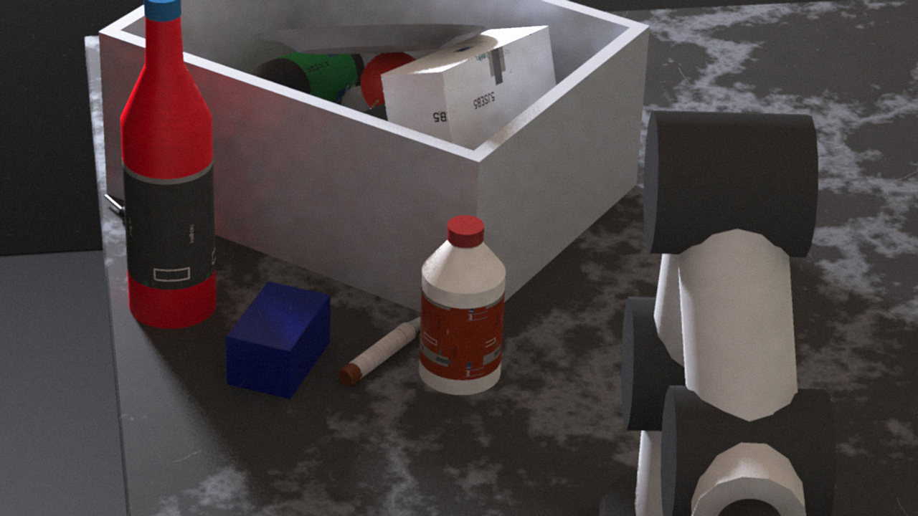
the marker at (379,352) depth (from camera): 2.09 m
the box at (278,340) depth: 2.04 m
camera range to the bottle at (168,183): 2.05 m
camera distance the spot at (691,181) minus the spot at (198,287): -0.49 m
